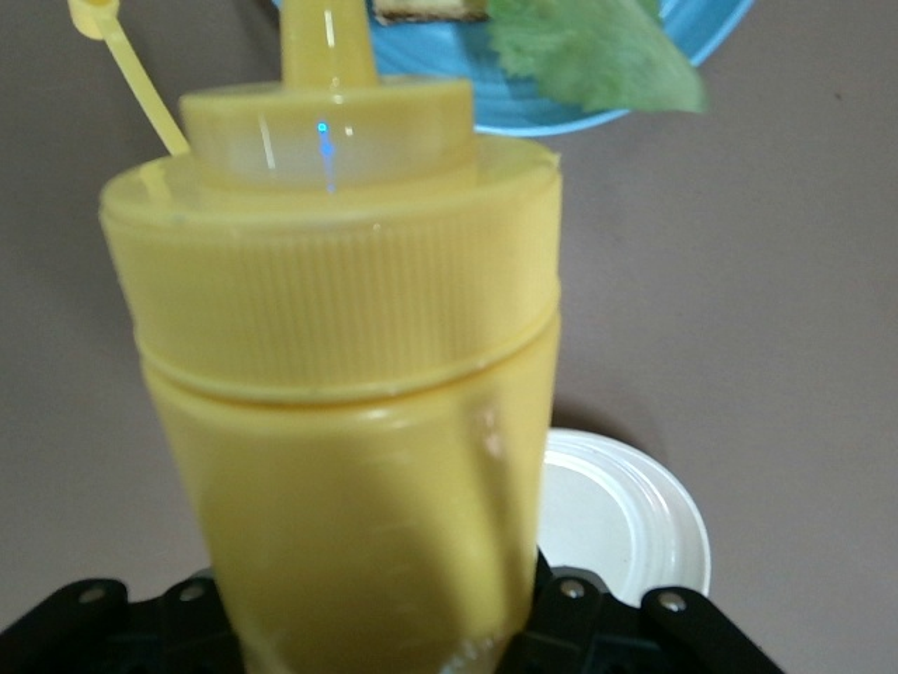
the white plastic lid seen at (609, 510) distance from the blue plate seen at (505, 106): 19.8 centimetres.
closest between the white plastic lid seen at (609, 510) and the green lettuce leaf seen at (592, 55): The green lettuce leaf.
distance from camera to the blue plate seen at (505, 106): 19.8 centimetres.
